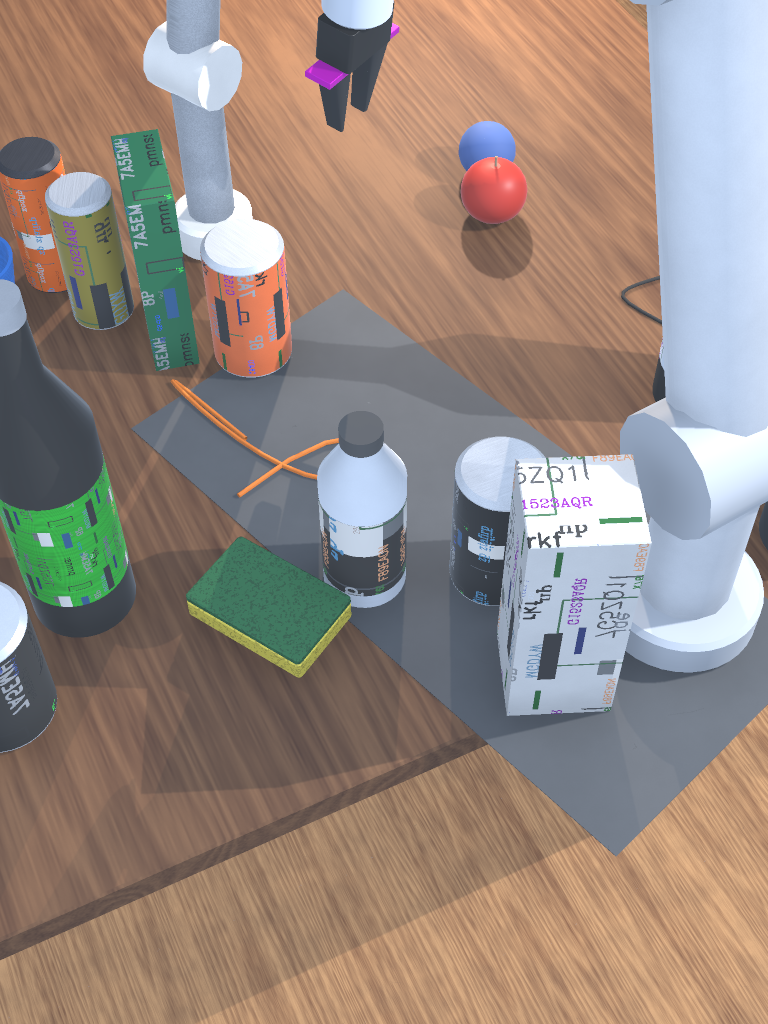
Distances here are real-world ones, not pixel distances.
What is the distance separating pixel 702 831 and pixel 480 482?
0.903m

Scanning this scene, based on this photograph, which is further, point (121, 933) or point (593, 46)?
point (121, 933)

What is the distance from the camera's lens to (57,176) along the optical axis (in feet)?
3.781

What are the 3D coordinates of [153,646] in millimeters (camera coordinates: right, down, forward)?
(-167, 97, 1013)

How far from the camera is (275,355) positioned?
1160 mm

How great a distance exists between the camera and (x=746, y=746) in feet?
5.769

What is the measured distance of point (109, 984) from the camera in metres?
1.577

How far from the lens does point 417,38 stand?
1.476m

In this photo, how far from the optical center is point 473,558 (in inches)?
38.96

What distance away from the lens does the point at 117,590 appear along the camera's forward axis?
39.42 inches

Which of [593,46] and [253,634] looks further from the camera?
[593,46]

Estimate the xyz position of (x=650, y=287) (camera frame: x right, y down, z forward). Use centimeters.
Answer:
(23.6, -19.9, 124.2)

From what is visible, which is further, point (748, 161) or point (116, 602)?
point (116, 602)

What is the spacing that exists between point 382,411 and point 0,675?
40.2cm

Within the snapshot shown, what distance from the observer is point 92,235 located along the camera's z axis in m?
1.126

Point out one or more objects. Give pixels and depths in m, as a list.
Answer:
- bottle [363,513]: 0.942 m

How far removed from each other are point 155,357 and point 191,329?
4.1cm

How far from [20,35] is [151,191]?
0.547m
